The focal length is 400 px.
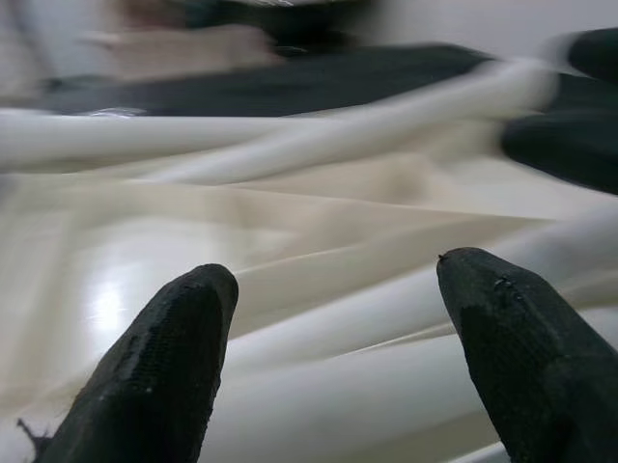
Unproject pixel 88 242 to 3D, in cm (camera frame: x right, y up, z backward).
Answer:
(-17.0, -0.7, -29.4)

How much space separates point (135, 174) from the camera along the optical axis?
33.6 centimetres

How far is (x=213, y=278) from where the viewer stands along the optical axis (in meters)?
0.09

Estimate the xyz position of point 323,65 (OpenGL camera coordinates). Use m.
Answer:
(0.019, 0.364, -0.843)

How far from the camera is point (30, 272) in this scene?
252mm

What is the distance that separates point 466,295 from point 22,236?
31.6 centimetres

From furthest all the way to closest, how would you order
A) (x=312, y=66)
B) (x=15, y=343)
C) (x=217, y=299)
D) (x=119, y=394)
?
1. (x=312, y=66)
2. (x=15, y=343)
3. (x=217, y=299)
4. (x=119, y=394)

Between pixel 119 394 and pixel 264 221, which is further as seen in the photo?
pixel 264 221

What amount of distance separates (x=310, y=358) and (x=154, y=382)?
94 millimetres

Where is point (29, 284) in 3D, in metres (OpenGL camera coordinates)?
(-0.178, -0.032, -0.244)

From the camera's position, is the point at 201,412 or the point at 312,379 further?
the point at 312,379

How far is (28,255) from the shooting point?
26.8 centimetres

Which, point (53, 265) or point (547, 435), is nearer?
point (547, 435)

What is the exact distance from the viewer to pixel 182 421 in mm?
67

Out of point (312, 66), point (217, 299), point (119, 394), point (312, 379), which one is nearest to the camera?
point (119, 394)

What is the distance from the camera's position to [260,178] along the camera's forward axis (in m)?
0.34

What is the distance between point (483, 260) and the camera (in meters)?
0.09

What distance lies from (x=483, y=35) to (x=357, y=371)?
32.96 inches

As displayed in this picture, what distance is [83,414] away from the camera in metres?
0.06

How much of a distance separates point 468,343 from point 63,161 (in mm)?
357

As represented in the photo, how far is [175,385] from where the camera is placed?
65 millimetres
